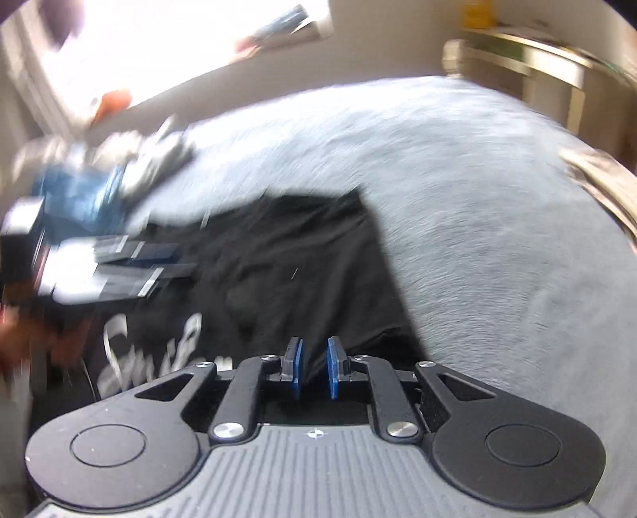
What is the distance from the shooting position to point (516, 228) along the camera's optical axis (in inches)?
10.61

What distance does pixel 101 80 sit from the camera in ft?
4.680

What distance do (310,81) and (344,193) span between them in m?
1.177

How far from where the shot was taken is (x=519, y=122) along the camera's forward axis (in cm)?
45.2

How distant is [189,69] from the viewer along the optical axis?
1.574 m

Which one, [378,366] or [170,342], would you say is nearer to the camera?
[378,366]

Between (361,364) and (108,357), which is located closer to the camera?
(361,364)

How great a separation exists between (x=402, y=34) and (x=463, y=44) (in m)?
0.564

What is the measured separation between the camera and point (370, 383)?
3.23 inches

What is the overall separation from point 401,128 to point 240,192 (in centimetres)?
30.5

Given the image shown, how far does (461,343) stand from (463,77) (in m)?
0.924

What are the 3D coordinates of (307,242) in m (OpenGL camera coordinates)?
(-0.010, 0.033, -0.305)

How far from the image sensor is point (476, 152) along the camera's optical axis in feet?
1.261

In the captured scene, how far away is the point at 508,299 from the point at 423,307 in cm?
7.9

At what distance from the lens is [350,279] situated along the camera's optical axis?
0.262 meters

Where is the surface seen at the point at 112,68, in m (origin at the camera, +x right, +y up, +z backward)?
(-1.515, 1.524, -1.406)

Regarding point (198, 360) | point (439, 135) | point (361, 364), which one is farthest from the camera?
point (439, 135)

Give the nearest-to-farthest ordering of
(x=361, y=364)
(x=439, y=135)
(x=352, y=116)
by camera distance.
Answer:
(x=361, y=364), (x=439, y=135), (x=352, y=116)

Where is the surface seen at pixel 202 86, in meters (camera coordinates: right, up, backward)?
(-0.559, 0.913, -1.161)

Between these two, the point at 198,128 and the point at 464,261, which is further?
the point at 198,128

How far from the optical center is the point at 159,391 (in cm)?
7.0

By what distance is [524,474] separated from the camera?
3.6cm

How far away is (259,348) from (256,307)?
0.145 ft
